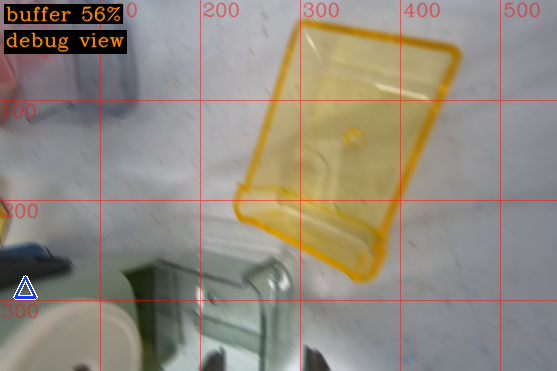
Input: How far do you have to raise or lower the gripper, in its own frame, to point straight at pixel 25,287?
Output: up by 1.6 centimetres
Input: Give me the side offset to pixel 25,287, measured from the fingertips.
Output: left by 9.3 centimetres
